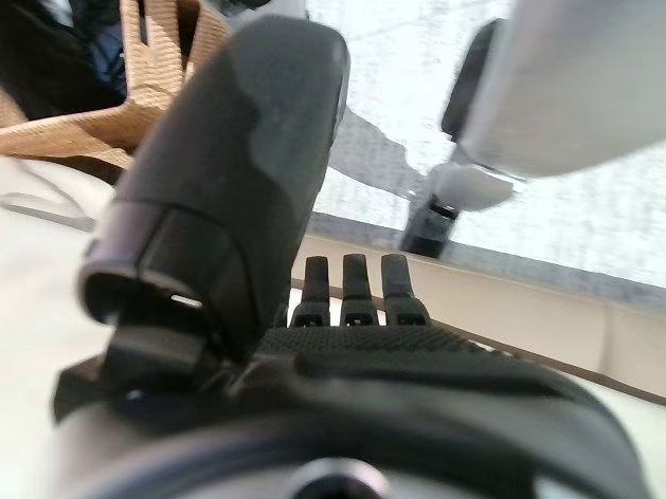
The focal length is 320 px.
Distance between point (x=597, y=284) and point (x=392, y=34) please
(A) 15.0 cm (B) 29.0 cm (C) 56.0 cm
C
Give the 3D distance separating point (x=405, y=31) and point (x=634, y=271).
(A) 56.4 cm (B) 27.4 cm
A
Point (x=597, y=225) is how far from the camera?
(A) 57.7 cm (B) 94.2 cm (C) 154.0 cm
A
